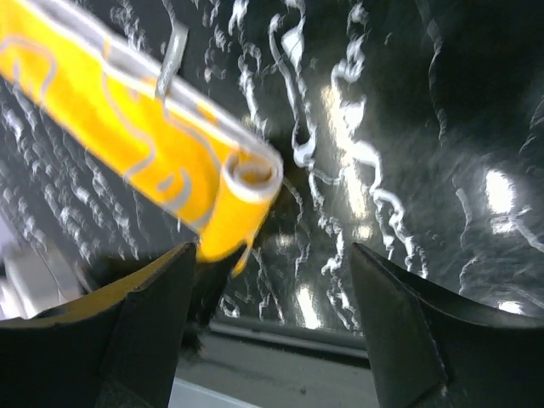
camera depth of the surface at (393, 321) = 95mm.
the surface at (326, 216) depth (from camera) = 271mm.
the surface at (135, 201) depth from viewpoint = 394mm.
